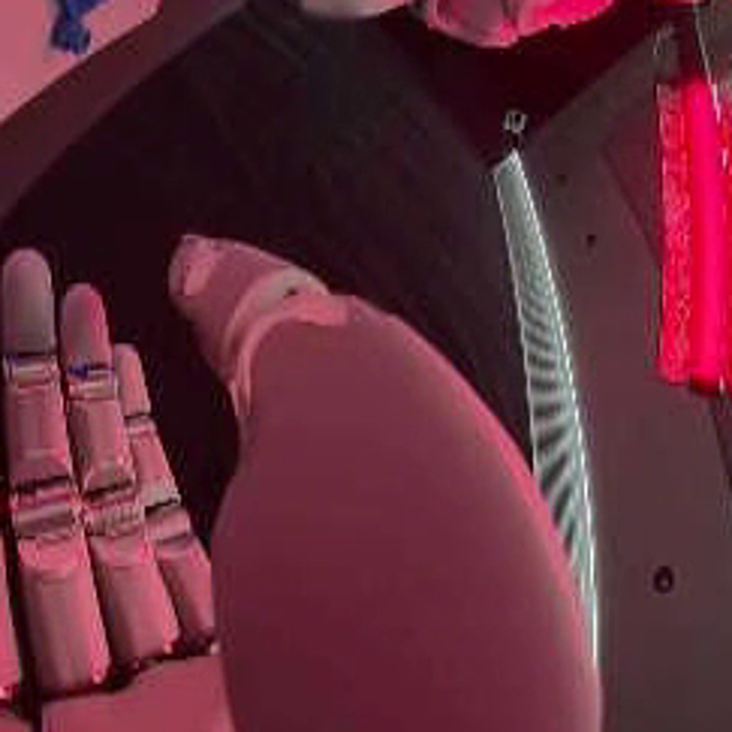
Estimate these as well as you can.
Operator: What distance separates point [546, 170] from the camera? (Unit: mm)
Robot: 2600 millimetres.
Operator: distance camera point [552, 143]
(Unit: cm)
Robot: 265 centimetres.
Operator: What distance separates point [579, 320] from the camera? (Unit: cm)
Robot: 204 centimetres.
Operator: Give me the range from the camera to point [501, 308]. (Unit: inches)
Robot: 86 inches.
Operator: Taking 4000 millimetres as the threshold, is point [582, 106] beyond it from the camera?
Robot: No.
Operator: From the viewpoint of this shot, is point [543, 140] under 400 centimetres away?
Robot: Yes.
